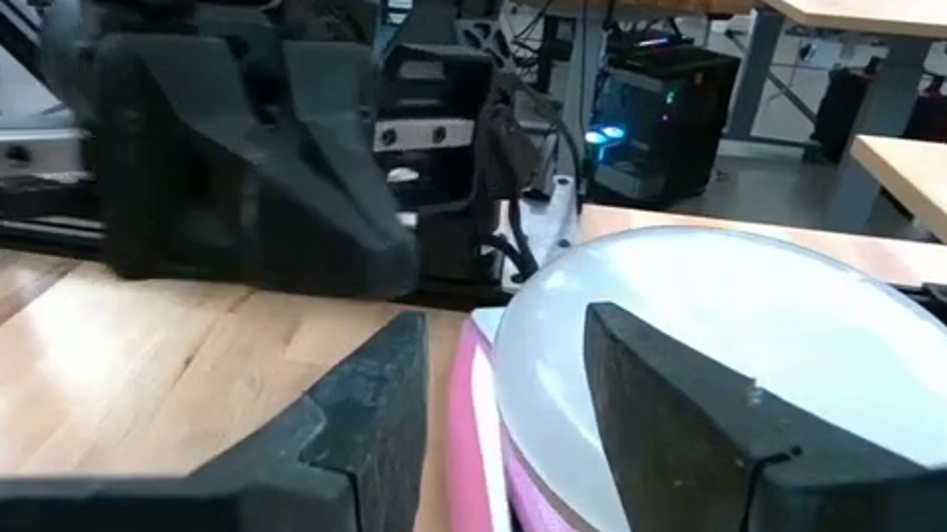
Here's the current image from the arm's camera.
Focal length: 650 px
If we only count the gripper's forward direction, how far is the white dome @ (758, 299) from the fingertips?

1.1 inches

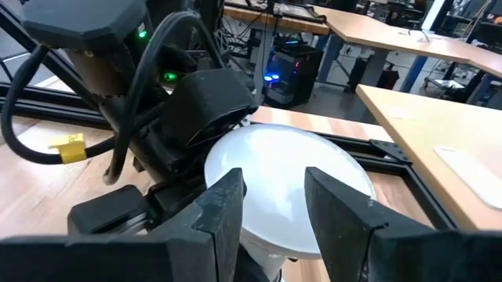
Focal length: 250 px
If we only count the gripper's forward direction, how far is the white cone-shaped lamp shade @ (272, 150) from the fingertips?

1.4 inches

